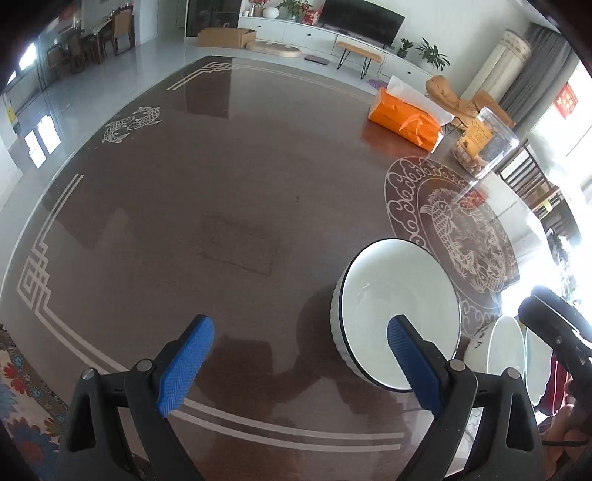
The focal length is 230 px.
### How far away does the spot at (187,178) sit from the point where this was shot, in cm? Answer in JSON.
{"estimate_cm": 21.6}

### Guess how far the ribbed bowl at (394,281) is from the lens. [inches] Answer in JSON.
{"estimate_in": 7.1}

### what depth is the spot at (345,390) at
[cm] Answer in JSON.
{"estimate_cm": 16.4}

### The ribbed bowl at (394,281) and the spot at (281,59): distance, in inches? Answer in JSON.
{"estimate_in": 96.7}

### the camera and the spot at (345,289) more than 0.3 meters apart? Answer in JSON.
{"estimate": false}

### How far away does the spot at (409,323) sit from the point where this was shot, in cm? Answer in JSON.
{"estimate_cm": 10.0}

